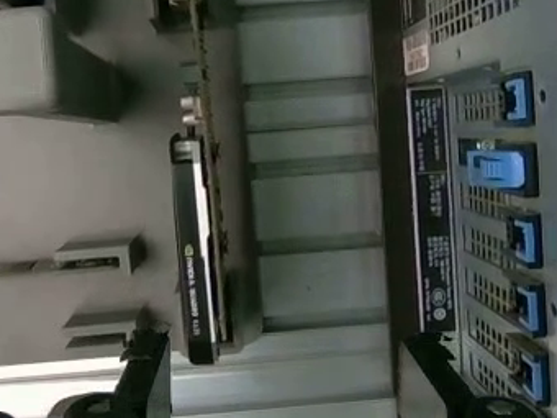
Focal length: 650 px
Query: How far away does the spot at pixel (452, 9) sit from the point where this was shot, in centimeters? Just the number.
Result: 24.2
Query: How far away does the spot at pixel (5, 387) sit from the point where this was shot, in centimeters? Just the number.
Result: 33.6
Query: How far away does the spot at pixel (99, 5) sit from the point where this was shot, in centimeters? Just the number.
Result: 30.9
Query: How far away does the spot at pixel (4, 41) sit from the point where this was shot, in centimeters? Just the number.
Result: 17.4
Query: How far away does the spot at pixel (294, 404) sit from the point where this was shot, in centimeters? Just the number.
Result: 34.6
